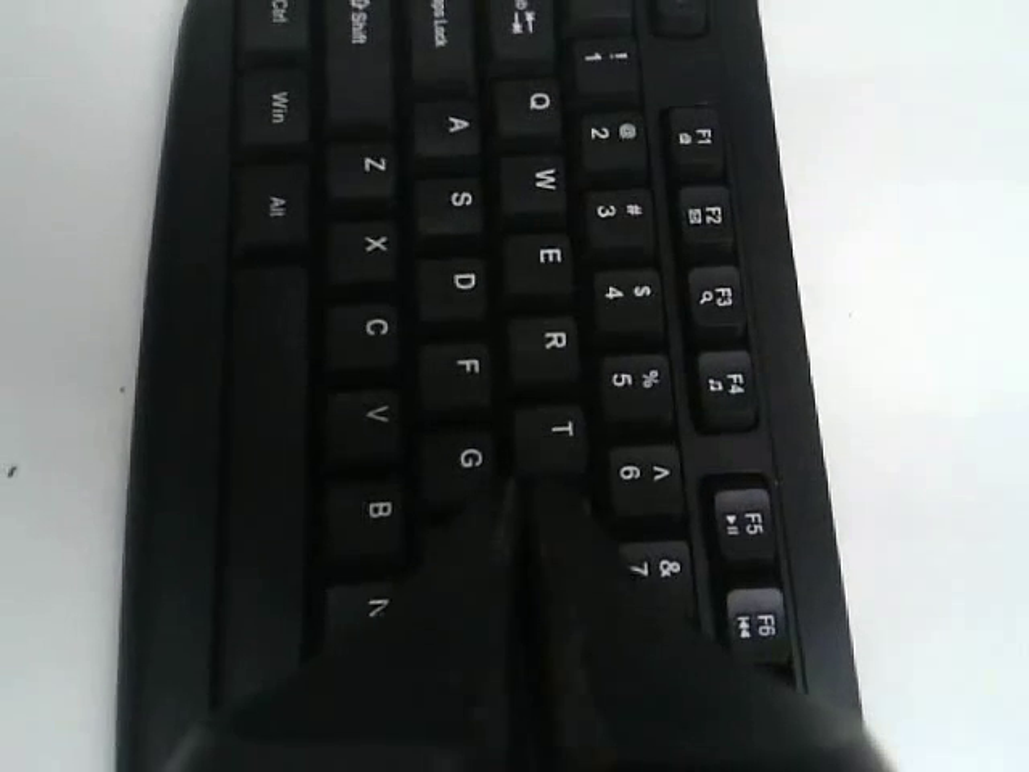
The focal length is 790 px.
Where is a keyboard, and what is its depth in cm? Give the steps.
Location: (473, 237)
Edges: (138, 388), (803, 328)
Apparent size = sqrt((803 - 138)^2 + (388 - 328)^2) = 668 px
True size: about 14.3 cm
Distance from the camera = focal length * true size / apparent size = 790 * 14.3 / 668 = 16.9 cm
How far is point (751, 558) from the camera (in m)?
0.157
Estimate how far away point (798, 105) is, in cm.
20.6
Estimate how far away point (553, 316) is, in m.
0.169
